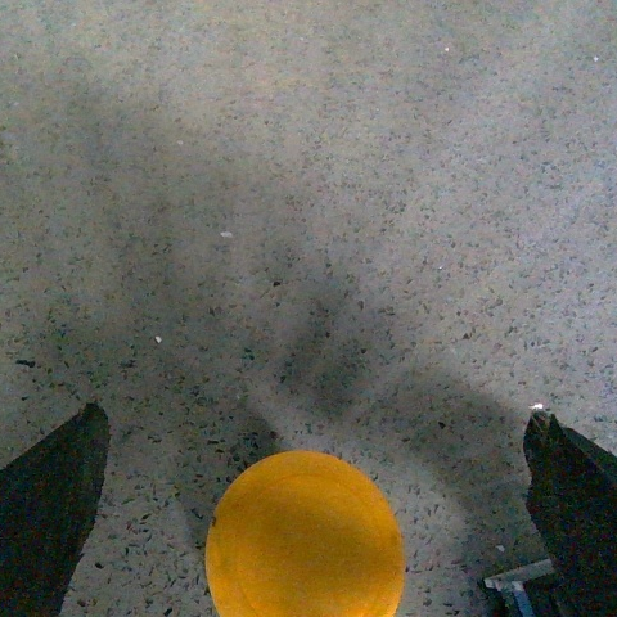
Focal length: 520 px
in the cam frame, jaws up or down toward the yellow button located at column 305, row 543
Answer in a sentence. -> Move down in the image.
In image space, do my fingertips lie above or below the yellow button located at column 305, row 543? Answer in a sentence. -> In the photo, the fingertips are above the yellow button located at column 305, row 543.
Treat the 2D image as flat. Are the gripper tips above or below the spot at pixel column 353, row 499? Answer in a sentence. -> In the 2D image, the gripper tips are above the spot at pixel column 353, row 499.
